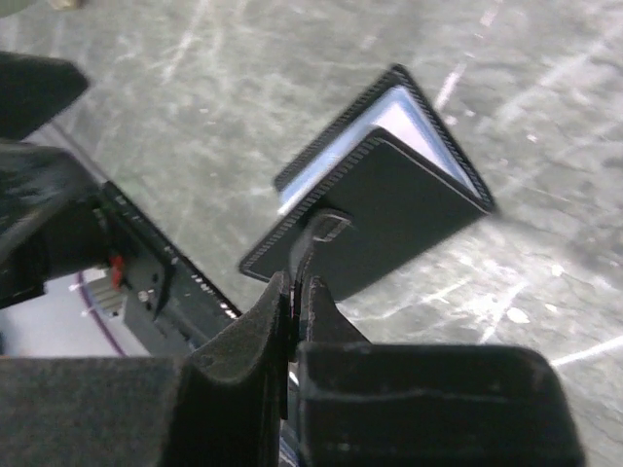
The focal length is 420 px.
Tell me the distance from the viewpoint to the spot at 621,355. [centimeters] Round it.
Roughly 17 cm.
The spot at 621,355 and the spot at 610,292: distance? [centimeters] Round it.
It's about 3 cm.
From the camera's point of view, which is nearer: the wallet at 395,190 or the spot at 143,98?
The wallet at 395,190 is in front.
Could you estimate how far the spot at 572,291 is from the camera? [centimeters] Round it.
Depth: 18 cm.
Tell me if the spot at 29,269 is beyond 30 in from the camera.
no
